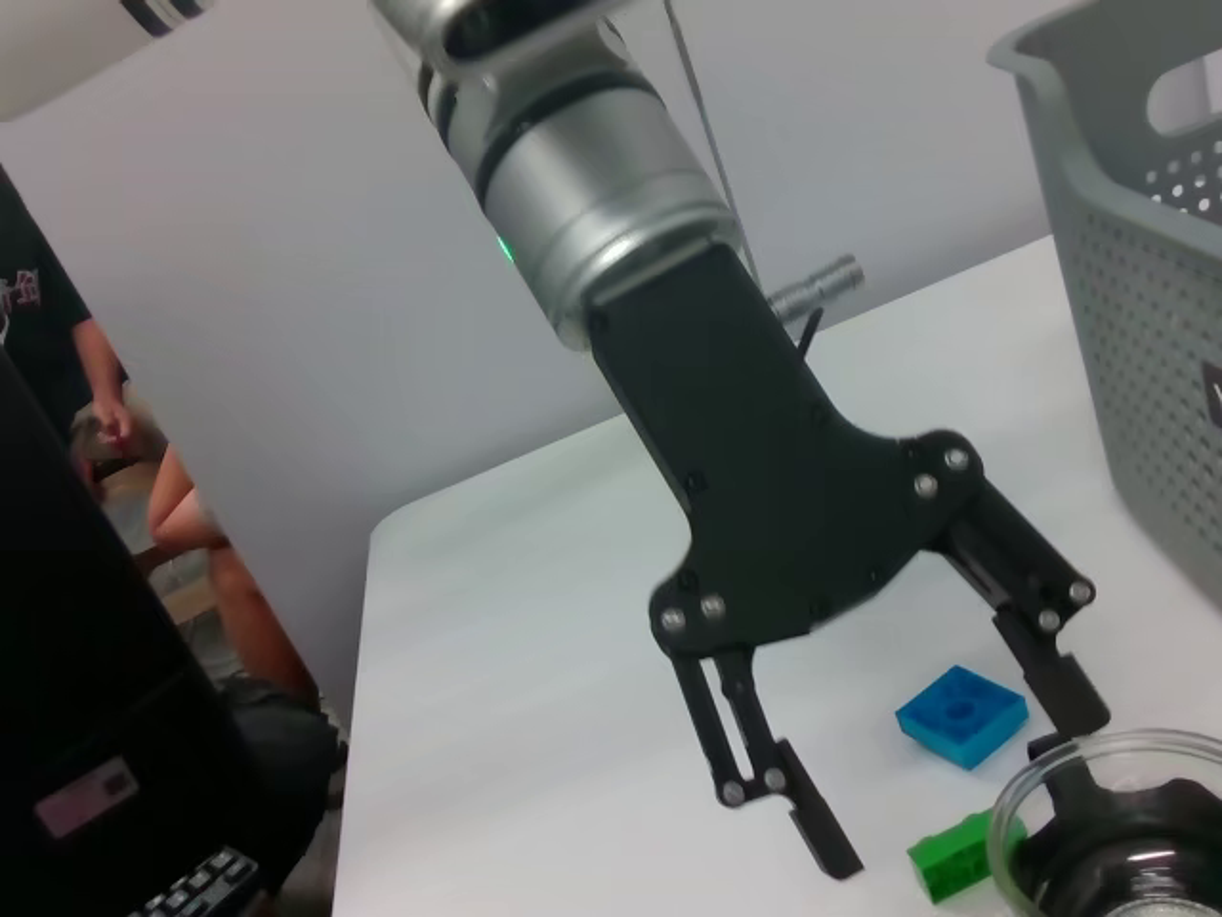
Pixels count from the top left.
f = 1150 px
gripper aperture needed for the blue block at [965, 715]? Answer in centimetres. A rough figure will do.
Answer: 3 centimetres.
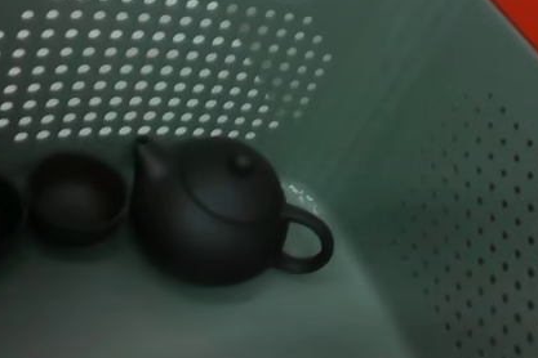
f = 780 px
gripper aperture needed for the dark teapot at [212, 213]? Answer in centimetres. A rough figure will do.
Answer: 9 centimetres.
